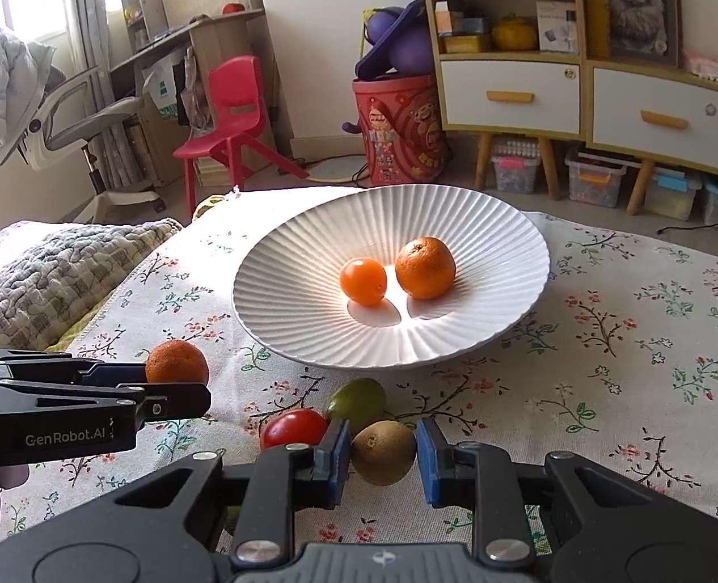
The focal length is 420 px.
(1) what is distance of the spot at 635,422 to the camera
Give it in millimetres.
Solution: 182
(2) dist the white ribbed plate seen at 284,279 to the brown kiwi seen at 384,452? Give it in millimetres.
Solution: 195
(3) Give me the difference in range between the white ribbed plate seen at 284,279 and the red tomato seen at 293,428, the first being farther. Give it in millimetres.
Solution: 112
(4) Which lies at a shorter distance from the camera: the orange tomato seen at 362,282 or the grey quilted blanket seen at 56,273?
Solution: orange tomato
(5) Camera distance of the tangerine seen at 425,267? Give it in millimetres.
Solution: 268
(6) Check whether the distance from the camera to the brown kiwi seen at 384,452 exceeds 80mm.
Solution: yes
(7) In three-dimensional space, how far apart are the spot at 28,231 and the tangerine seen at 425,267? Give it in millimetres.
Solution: 684
